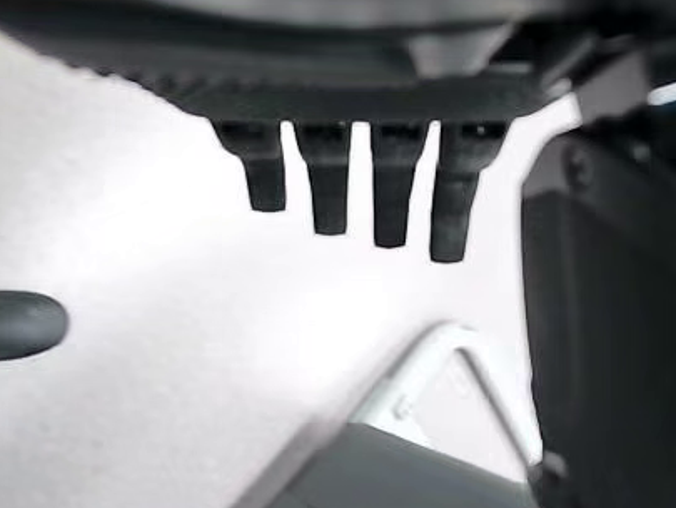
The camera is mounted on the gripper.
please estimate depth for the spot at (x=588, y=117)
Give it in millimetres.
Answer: In camera coordinates, the spot at (x=588, y=117) has a depth of 60 mm.
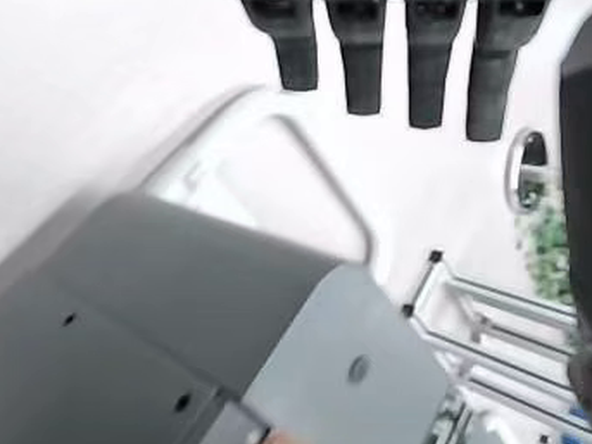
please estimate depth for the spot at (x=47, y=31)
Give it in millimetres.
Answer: In camera coordinates, the spot at (x=47, y=31) has a depth of 629 mm.
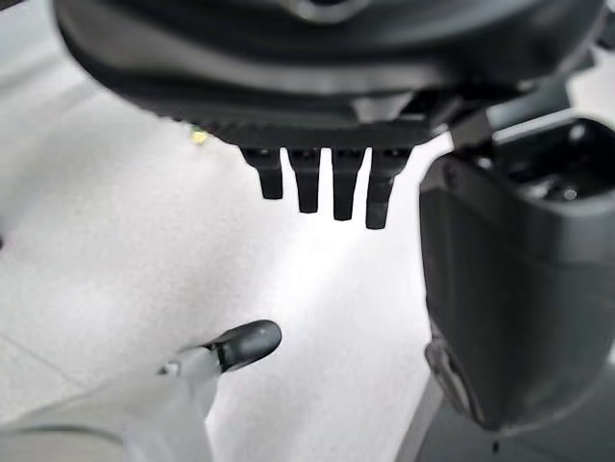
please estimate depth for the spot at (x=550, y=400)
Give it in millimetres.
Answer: In camera coordinates, the spot at (x=550, y=400) has a depth of 65 mm.
